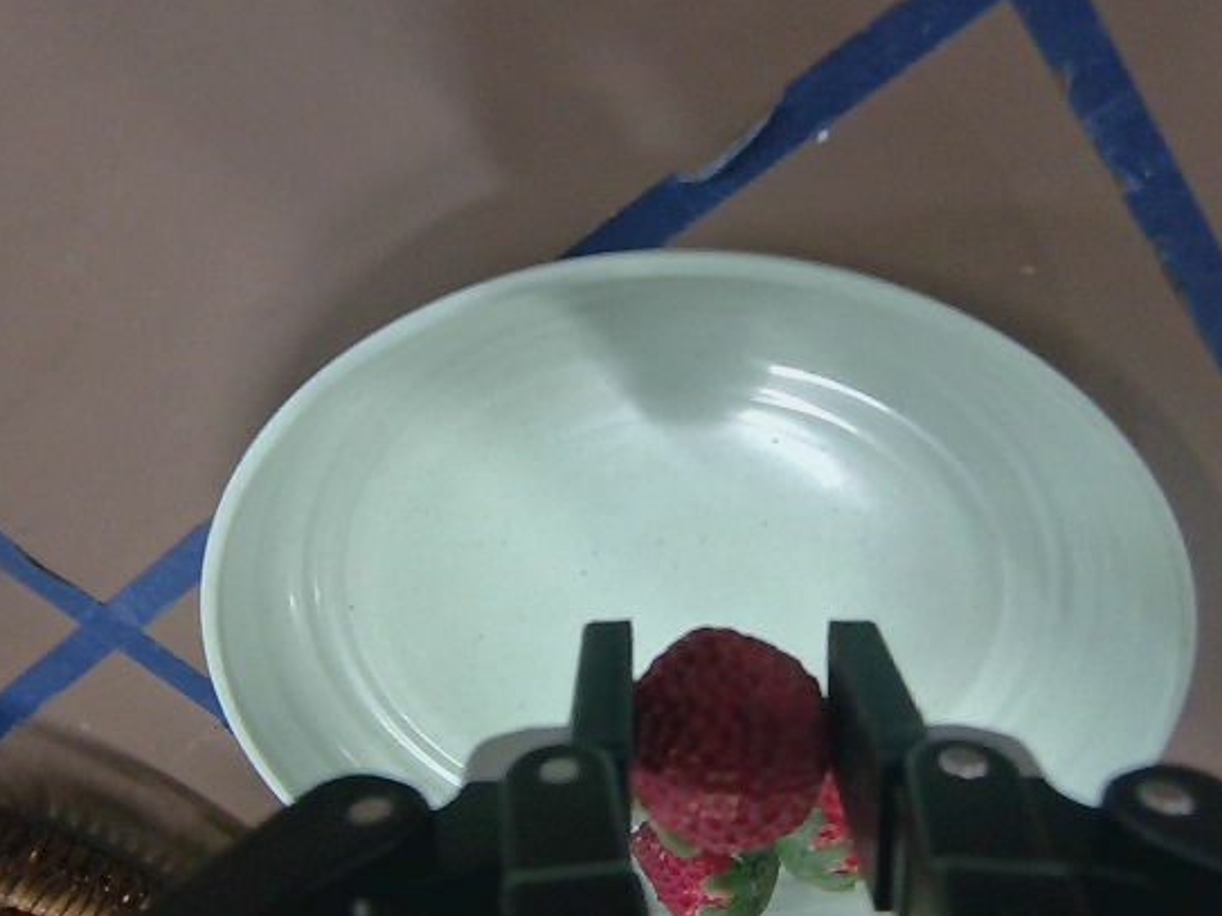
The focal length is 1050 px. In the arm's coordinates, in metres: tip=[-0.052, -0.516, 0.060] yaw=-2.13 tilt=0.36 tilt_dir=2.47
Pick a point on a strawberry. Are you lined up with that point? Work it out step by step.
Strawberry: at (728, 761)
Spot straight below the gripper: (734, 678)
Error right in the image ≈ -0.001 m
Error up in the image ≈ 0.005 m (measured in the arm's xy plane; from this camera angle, the point appears below the landing spot)
Image right, in the arm's axes = (cos(yaw), sin(yaw)) = (cos(-2.13), sin(-2.13)) = (-0.531, -0.848)
Image up, in the arm's axes = (-sin(yaw), cos(yaw)) = (0.848, -0.531)
Move = error right × image right + error up × image up = -0.001 × (-0.531, -0.848) + 0.005 × (0.848, -0.531) = (0.005, -0.002) m
Target = tip + move = (-0.052, -0.516) + (0.005, -0.002) = (-0.047, -0.518) m
Length of the move = √(0.005² + (-0.002)²) = 0.005 m
Lined up (within 0.02 m)? 0.005 < 0.02, so yes
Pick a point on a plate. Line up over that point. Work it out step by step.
Plate: at (674, 442)
Spot straight below the gripper: (734, 678)
Error right in the image ≈ -0.012 m
Error up in the image ≈ 0.006 m
Image right, in the arm's axes = (cos(yaw), sin(yaw)) = (cos(-2.13), sin(-2.13)) = (-0.531, -0.848)
Image up, in the arm's axes = (-sin(yaw), cos(yaw)) = (0.848, -0.531)
Move = error right × image right + error up × image up = -0.012 × (-0.531, -0.848) + 0.006 × (0.848, -0.531) = (0.011, 0.007) m
Target = tip + move = (-0.052, -0.516) + (0.011, 0.007) = (-0.041, -0.509) m
Length of the move = √(0.011² + 0.007²) = 0.013 m
Lined up before moving (within 0.02 m)? 0.013 < 0.02, so yes
